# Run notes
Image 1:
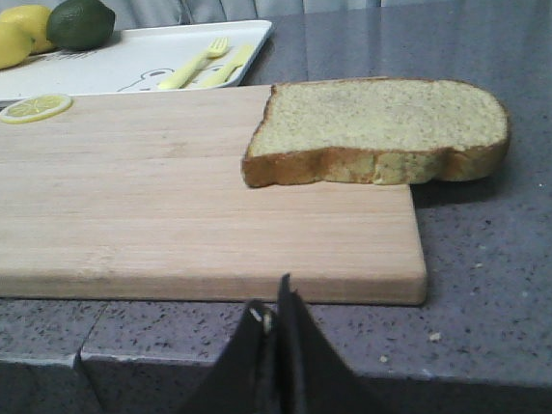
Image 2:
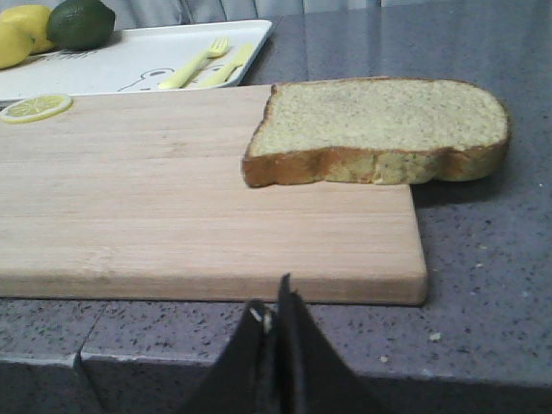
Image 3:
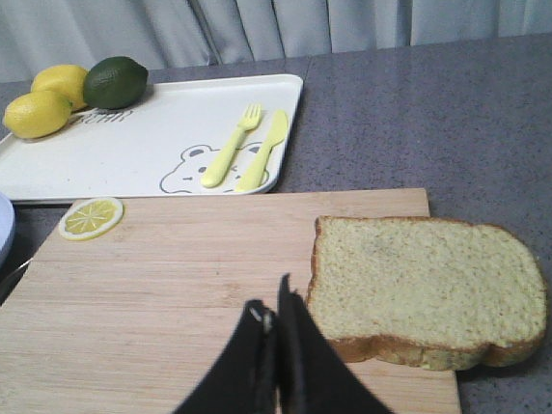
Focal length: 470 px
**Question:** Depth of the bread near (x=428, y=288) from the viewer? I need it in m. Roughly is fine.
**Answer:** 0.29 meters

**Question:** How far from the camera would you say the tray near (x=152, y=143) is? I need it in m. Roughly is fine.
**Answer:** 0.56 meters

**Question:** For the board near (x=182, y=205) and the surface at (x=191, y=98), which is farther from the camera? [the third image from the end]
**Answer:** the surface at (x=191, y=98)

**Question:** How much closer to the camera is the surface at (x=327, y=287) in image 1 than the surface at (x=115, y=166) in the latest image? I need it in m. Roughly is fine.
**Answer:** 0.34 meters

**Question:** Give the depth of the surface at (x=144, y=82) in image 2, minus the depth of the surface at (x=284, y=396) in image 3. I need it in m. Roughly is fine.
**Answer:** 0.40 meters

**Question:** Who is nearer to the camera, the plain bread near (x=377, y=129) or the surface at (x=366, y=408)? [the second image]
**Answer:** the surface at (x=366, y=408)

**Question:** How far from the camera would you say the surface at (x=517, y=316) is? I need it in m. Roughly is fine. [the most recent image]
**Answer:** 0.27 meters

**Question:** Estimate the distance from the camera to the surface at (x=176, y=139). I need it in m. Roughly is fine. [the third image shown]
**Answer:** 0.56 meters

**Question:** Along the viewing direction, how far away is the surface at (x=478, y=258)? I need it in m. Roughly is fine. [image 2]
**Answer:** 0.21 meters

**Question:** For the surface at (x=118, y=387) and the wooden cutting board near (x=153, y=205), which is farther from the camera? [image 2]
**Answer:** the wooden cutting board near (x=153, y=205)

